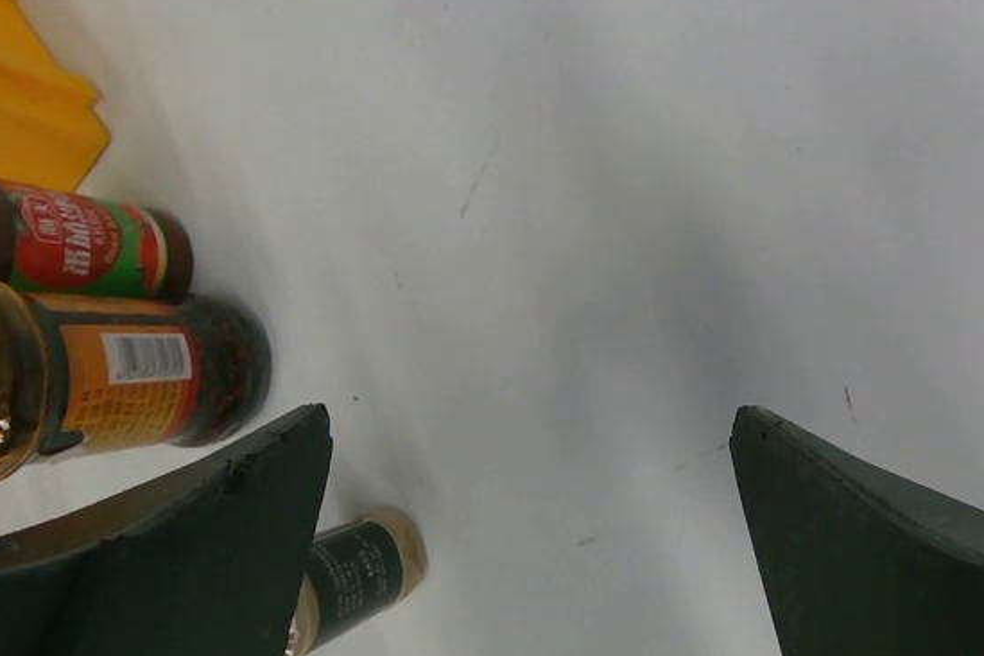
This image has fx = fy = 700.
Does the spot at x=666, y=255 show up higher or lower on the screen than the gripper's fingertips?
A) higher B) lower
A)
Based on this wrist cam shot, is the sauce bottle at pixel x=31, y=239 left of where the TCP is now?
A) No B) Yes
B)
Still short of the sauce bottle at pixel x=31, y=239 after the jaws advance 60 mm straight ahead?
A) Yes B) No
A)
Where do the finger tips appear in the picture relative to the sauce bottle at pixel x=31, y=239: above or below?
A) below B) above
A)
